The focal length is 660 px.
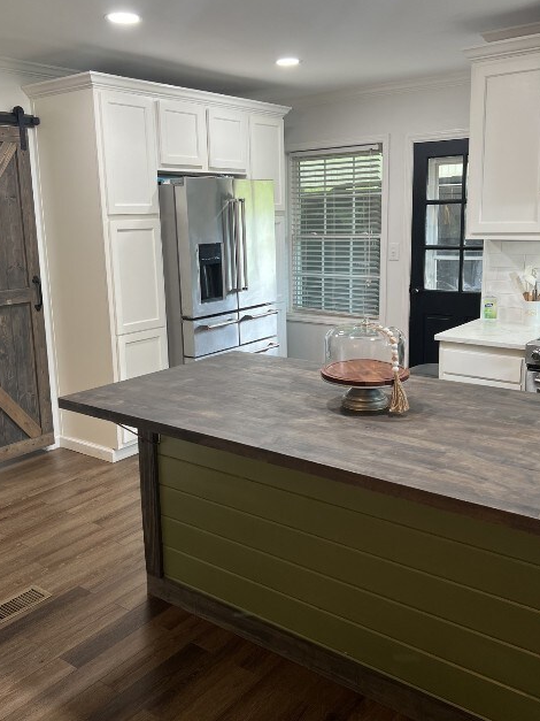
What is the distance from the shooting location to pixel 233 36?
3448 millimetres

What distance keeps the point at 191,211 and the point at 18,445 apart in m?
1.87

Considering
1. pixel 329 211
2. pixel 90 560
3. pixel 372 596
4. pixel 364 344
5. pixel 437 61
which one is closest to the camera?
pixel 372 596

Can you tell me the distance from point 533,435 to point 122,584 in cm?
184

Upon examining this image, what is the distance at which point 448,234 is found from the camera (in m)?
4.83

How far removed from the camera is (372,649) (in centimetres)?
211

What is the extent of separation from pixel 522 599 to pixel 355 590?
0.54 m

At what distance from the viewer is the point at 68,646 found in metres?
2.45

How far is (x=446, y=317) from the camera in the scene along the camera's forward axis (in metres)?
4.95

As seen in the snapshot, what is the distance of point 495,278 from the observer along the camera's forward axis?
156 inches

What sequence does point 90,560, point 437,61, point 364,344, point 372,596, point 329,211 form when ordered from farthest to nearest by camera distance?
point 329,211
point 437,61
point 90,560
point 364,344
point 372,596

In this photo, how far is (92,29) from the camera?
3.23 meters

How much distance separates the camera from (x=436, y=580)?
1931 millimetres

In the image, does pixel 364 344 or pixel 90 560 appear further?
pixel 90 560

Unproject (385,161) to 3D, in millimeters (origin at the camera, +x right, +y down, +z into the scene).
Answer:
(887, -1527, 5021)

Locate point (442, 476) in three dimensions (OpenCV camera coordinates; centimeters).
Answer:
(42, 28, 161)

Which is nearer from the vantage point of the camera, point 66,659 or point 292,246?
point 66,659

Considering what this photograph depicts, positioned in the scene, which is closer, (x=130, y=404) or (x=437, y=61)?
(x=130, y=404)

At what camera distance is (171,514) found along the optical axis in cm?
263

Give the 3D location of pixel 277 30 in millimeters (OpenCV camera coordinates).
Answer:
(39, -1700, 3338)

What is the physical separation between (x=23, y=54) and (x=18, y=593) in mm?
2929

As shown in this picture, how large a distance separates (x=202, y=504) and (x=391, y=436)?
2.96 feet

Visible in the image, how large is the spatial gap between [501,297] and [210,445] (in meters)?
2.61
